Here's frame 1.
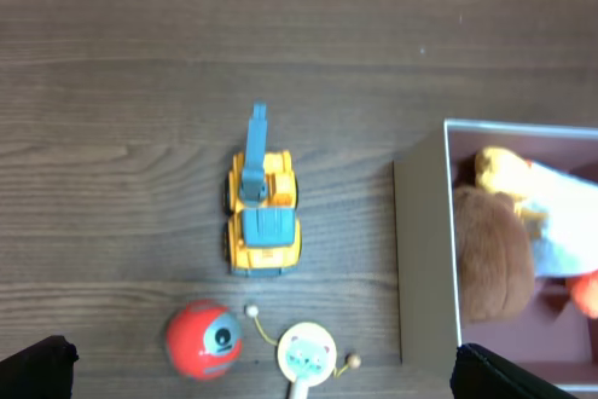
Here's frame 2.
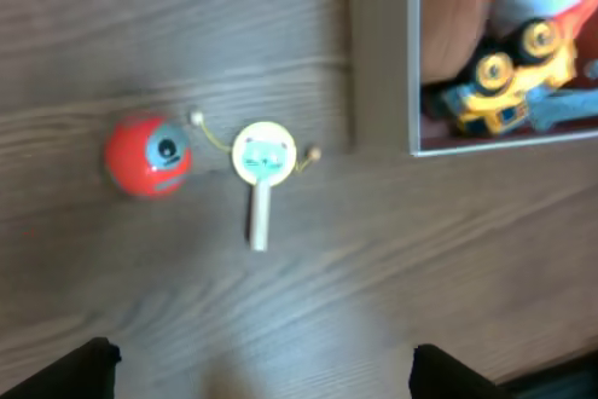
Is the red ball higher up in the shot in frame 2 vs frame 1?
yes
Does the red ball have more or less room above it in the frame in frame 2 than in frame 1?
less
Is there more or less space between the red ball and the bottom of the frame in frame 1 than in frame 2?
less
